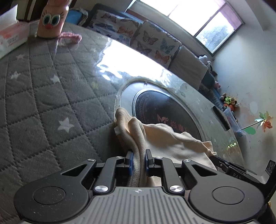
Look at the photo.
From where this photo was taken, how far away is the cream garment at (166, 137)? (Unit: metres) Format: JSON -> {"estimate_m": 0.228}
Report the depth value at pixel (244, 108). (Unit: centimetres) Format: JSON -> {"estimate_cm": 150.0}
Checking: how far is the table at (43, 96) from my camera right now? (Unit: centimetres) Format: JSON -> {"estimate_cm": 16.1}
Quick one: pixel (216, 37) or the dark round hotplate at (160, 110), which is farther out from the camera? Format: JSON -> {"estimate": "pixel (216, 37)"}
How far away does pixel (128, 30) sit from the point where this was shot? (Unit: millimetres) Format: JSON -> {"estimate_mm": 1346}
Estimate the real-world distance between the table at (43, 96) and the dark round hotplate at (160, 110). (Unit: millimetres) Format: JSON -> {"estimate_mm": 262}
